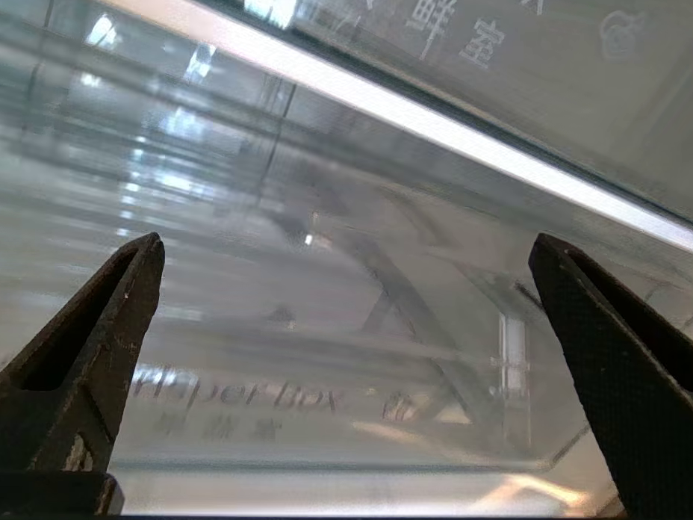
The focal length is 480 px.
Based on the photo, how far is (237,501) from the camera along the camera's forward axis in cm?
20.6

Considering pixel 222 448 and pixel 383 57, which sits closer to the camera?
pixel 383 57

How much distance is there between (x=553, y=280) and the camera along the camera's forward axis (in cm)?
11.5

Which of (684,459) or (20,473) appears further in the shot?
(684,459)

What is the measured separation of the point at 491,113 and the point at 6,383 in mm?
152

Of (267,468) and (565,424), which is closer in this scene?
(267,468)

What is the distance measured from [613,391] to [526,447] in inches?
9.04

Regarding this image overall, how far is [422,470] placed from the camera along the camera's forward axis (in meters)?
0.26

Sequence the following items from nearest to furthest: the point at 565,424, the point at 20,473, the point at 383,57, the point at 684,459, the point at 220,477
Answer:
the point at 20,473 < the point at 684,459 < the point at 383,57 < the point at 220,477 < the point at 565,424

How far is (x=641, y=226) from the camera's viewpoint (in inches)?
8.79

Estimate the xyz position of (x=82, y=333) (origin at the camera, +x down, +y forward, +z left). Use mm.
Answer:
(14, 88, 50)

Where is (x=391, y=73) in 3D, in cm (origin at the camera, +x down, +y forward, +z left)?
(-5.5, 14.5, -1.3)

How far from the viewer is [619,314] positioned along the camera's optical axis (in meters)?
0.10

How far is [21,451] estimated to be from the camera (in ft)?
0.20

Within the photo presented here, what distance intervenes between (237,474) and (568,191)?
182 mm

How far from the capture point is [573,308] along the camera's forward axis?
0.11m

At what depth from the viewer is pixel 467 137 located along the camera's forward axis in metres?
0.17

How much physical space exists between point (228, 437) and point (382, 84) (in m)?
0.15

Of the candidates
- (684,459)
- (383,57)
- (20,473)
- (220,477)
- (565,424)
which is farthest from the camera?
(565,424)

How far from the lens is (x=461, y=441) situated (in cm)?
27.1

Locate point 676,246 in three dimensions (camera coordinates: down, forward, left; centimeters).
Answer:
(-0.6, 23.9, -15.7)
